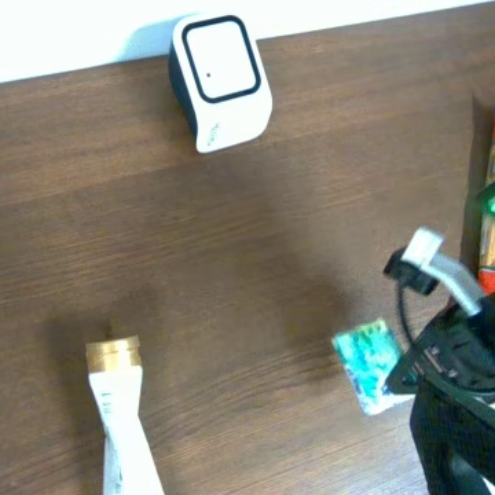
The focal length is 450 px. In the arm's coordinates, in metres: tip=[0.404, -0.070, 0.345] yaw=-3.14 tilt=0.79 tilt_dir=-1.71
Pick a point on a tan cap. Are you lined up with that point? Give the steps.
Tan cap: pixel (114, 355)
Where the gripper would land if it went straight down: (143, 401)
Offset right in the picture ≈ -0.028 m
Offset up in the picture ≈ 0.037 m
Picture right, in the arm's axes = (cos(yaw), sin(yaw)) = (cos(-3.14), sin(-3.14)) = (-1.000, -0.002)
Picture up, in the arm's axes = (-sin(yaw), cos(yaw)) = (0.002, -1.000)
Move = offset right × picture right + offset up × picture up = -0.028 × (-1.000, -0.002) + 0.037 × (0.002, -1.000) = (0.028, -0.037) m
Goal = tip + move = (0.404, -0.070) + (0.028, -0.037) = (0.432, -0.107) m
Length of the move = √(0.028² + (-0.037)²) = 0.046 m
Lined up (within 0.02 m)? 0.046 ≥ 0.02, so no
